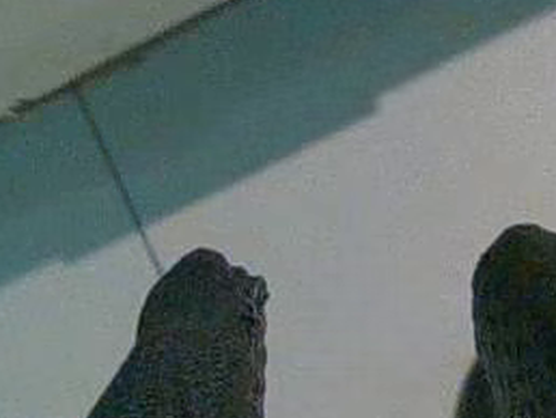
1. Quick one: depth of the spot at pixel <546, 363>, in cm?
Close to 7.7 cm.
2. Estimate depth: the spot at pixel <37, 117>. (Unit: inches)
Approximately 27.7 in.
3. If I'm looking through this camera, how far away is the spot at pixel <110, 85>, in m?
The depth is 0.698 m.
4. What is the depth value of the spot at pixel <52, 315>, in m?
Depth: 0.678 m.
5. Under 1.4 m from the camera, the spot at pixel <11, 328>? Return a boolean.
true
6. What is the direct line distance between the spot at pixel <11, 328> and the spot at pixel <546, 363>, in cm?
65.2 cm
